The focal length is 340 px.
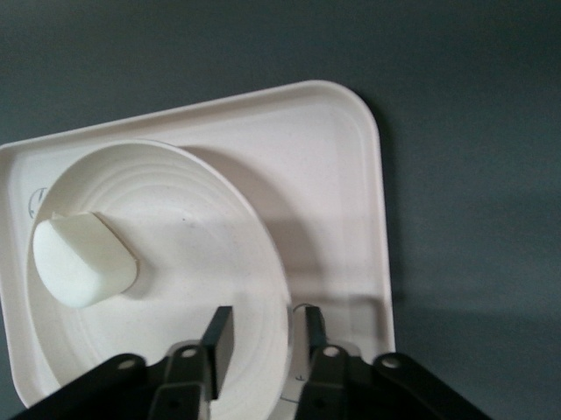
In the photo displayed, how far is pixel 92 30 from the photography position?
0.227 meters

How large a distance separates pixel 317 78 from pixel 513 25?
9.1 centimetres

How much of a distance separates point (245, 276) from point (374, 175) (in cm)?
9.4

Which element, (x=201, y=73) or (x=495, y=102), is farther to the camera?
(x=201, y=73)

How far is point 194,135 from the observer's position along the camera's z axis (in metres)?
0.207

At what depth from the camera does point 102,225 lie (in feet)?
0.734

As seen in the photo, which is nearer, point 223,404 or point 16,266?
point 223,404

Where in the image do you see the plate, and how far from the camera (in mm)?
[194, 254], 213 mm

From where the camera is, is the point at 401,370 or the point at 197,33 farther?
the point at 197,33

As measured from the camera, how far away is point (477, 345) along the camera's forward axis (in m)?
0.167

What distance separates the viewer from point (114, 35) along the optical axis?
0.729 feet

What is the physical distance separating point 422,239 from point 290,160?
0.265 feet

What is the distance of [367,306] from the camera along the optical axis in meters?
0.179

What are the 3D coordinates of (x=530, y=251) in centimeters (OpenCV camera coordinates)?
(11.5, 1.9, 15.6)

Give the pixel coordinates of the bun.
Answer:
(83, 262)

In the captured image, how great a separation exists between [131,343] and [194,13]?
22.1cm

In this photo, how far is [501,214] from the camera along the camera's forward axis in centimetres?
15.9

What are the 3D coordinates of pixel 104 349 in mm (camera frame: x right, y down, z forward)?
(-129, 100, 243)

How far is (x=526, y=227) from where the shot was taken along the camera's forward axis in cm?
15.6
